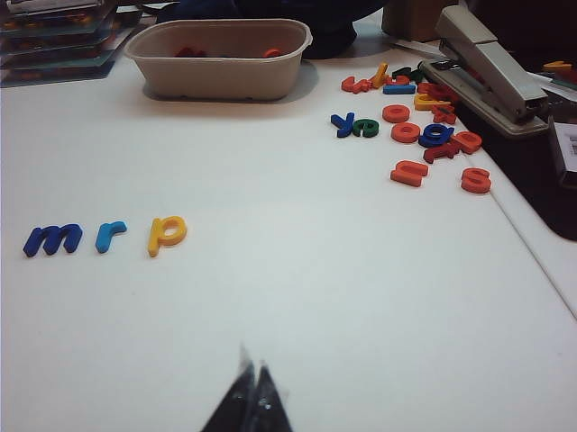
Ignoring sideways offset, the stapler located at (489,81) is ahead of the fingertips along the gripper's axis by 30.7 centimeters.
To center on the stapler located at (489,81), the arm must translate right.
